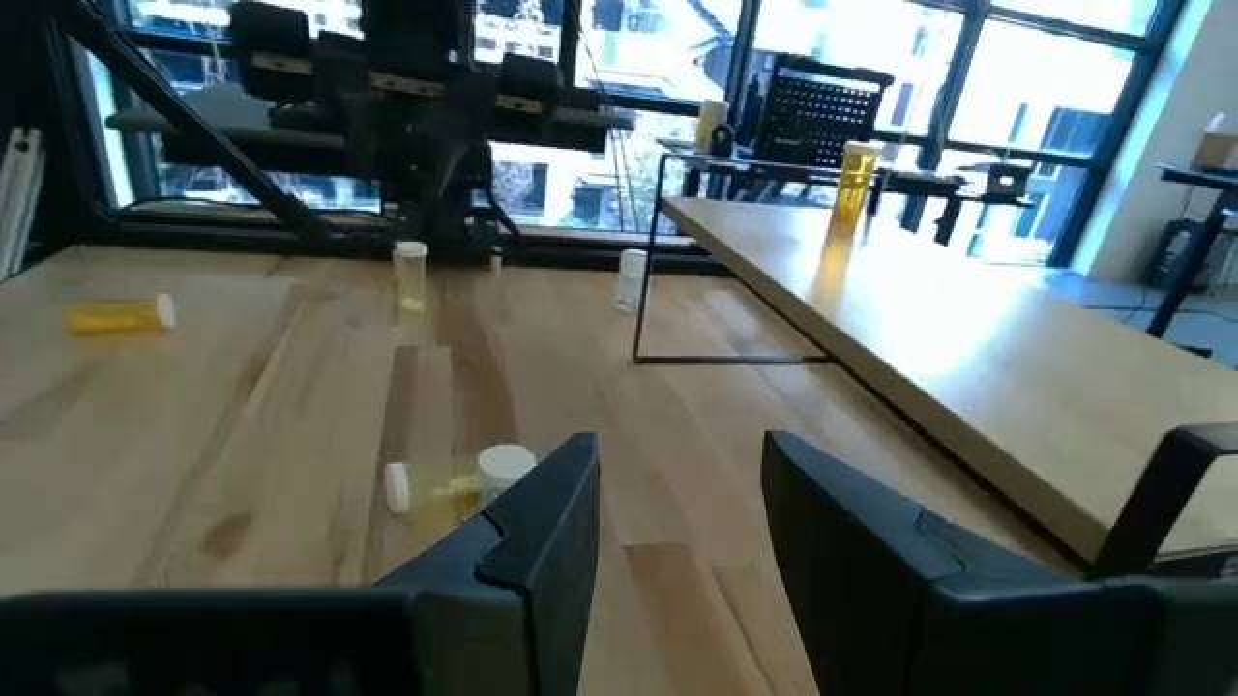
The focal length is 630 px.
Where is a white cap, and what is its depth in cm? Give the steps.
Position in the image: (505, 463)
Edges: (480, 482), (524, 447)
Apparent span = √((524 − 480)² + (482 − 447)²) = 56 px
Physical span ≈ 2.6 cm
Depth = focal length × physical span ÷ apparent span = 630 × 2.6 ÷ 56 = 29.2 cm
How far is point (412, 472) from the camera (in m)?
0.370
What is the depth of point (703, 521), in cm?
37.0
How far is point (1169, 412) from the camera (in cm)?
24.0
